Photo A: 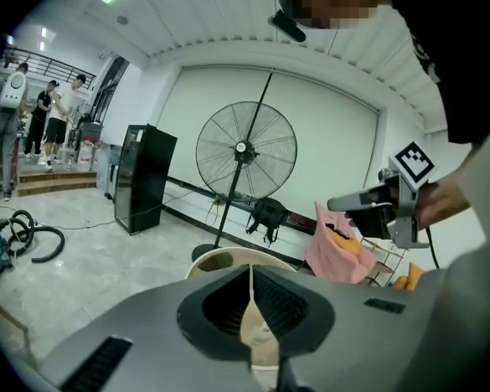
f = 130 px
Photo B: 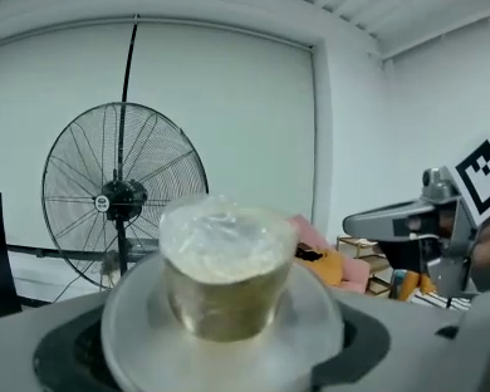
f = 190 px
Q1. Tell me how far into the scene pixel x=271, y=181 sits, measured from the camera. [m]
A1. That's 1.76 m.

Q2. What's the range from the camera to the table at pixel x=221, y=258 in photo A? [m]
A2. 0.66 m.

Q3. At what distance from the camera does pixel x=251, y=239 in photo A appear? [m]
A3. I'd say 1.58 m.

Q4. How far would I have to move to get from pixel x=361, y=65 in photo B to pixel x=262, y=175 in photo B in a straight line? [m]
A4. roughly 1.74 m

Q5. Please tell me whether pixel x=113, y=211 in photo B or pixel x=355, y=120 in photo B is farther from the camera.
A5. Pixel x=355, y=120 in photo B is further.

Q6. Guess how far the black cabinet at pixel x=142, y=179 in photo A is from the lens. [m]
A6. The black cabinet at pixel x=142, y=179 in photo A sits about 1.01 m away.

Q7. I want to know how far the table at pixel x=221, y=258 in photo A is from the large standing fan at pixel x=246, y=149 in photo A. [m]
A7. Best guess: 0.76 m.

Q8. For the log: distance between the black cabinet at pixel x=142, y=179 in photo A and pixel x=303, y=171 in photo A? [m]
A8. That's roughly 1.85 m.

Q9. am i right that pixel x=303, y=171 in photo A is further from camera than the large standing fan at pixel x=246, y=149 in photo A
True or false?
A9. true

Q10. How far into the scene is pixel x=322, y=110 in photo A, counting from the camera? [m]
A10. 1.42 m.

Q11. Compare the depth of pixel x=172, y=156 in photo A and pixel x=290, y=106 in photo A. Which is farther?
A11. Pixel x=172, y=156 in photo A, it's more distant.

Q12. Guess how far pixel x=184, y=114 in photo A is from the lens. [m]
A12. Approximately 1.84 m.

